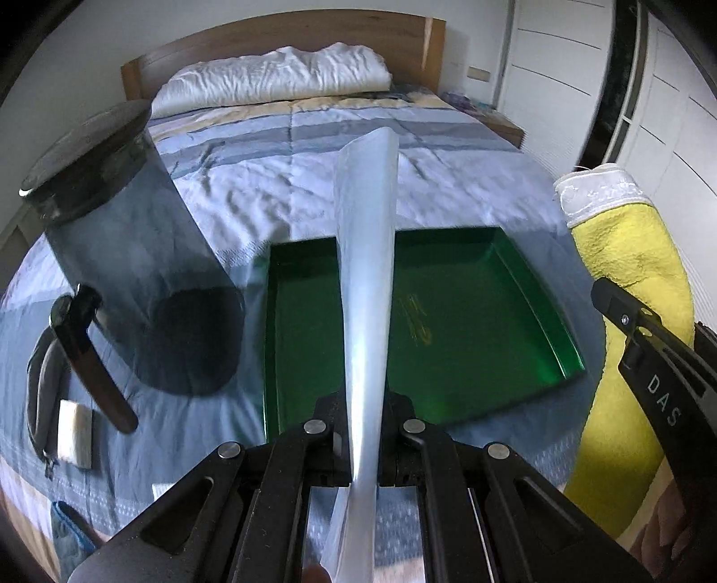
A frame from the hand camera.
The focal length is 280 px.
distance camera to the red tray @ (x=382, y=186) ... not in the image
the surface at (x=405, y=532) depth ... 164 millimeters
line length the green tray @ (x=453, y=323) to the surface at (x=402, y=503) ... 191 millimeters
